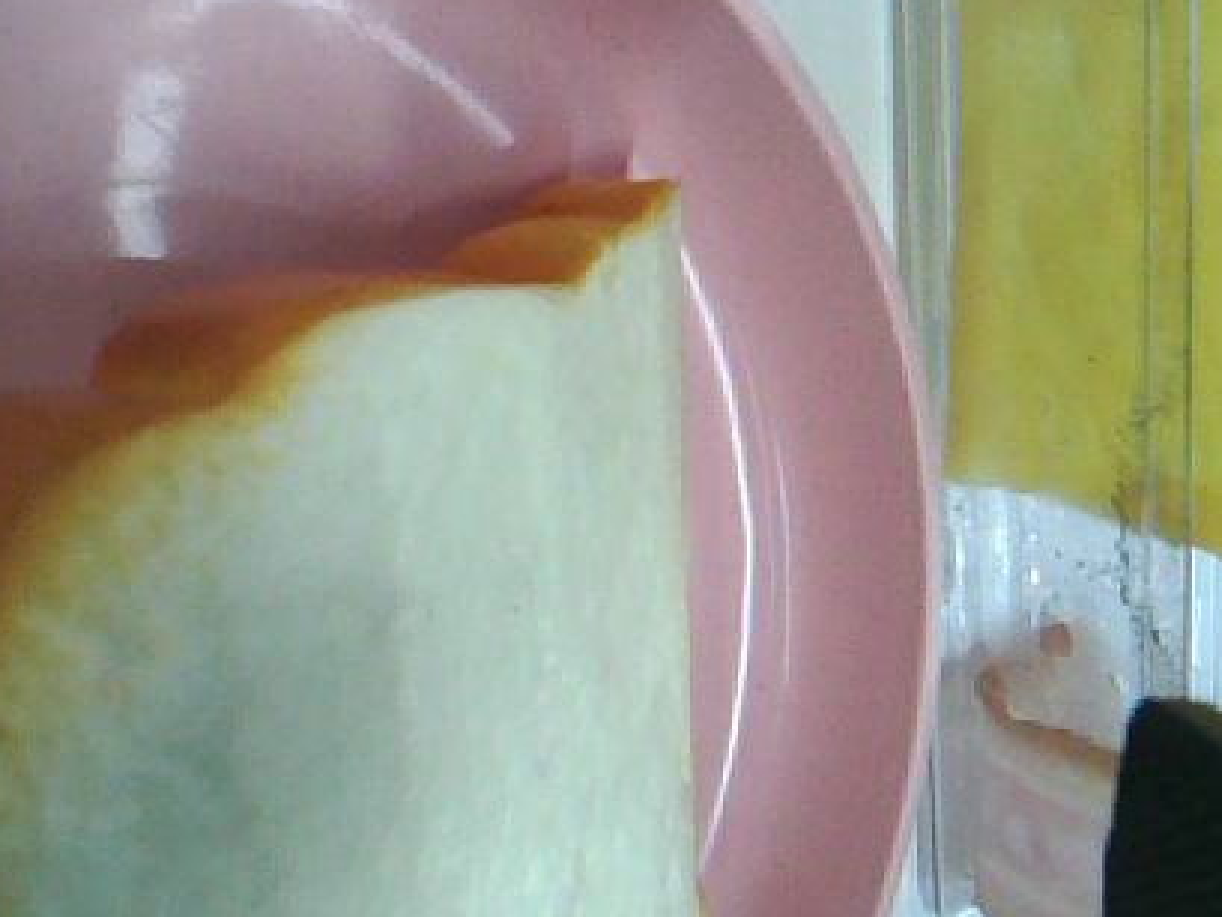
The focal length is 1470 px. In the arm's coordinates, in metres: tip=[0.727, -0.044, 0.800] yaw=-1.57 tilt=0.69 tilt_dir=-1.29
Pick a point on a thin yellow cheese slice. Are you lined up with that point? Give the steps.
Thin yellow cheese slice: pixel (1139, 333)
Going straight down, the gripper lands at: (190, 621)
Gap right in the image ≈ 0.127 m
Gap up in the image ≈ 0.029 m
Image right, in the arm's axes = (cos(yaw), sin(yaw)) = (cos(-1.57), sin(-1.57)) = (0.001, -1.000)
Image up, in the arm's axes = (-sin(yaw), cos(yaw)) = (1.000, 0.001)
Move = gap right × image right + gap up × image up = 0.127 × (0.001, -1.000) + 0.029 × (1.000, 0.001) = (0.029, -0.127) m
Target = tip + move = (0.727, -0.044) + (0.029, -0.127) = (0.756, -0.171) m
Length of the move = √(0.029² + (-0.127)²) = 0.130 m
Lined up (within 0.02 m)? 0.130 ≥ 0.02, so no
